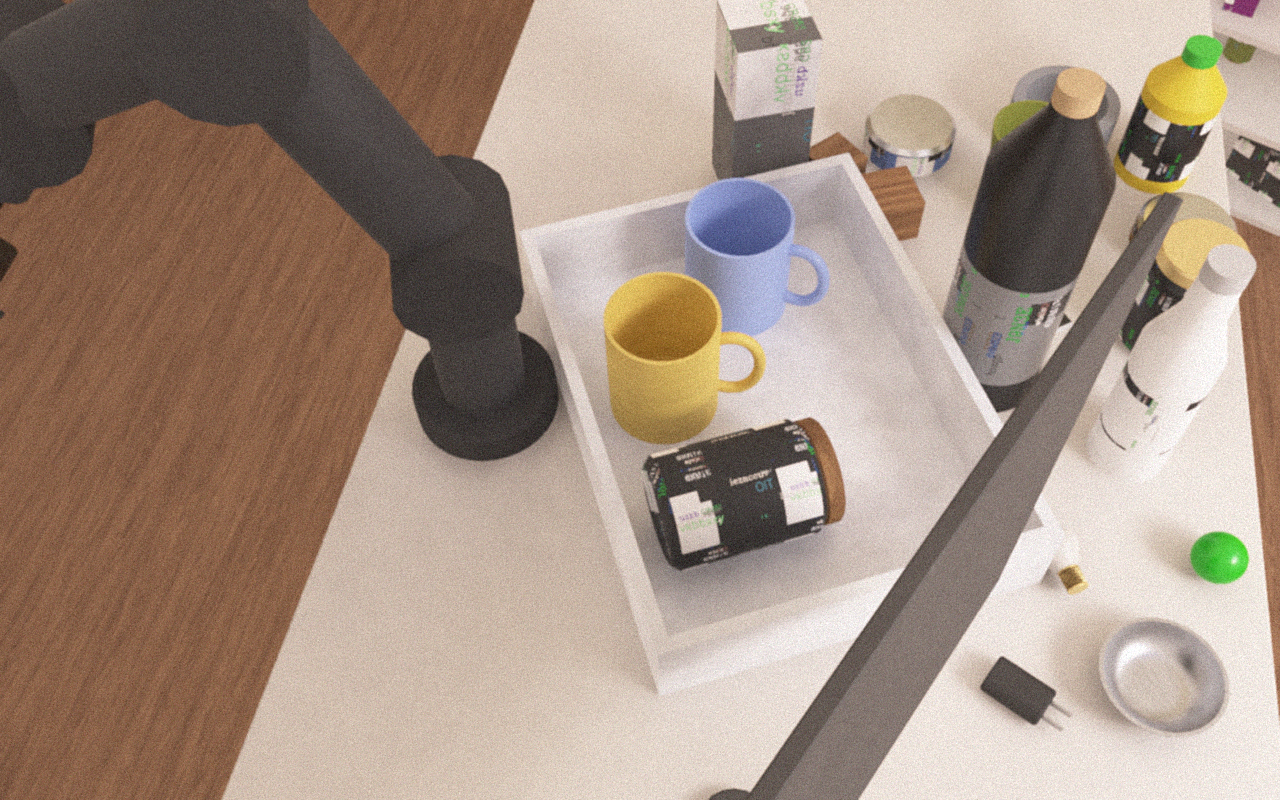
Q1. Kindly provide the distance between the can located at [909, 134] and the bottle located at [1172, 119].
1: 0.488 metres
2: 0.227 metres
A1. 2

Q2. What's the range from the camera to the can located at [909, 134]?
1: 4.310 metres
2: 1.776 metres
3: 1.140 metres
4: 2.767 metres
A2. 3

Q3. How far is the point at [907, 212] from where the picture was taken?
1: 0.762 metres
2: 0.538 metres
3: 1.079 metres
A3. 3

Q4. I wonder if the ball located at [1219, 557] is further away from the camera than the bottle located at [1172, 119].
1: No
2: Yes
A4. 1

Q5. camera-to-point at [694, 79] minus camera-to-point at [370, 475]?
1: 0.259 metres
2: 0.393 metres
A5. 1

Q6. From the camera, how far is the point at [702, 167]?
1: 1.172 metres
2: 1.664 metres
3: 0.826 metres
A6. 1

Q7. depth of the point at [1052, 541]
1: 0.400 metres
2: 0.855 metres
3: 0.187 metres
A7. 2

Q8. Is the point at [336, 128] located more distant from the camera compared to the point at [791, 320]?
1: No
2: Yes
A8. 1

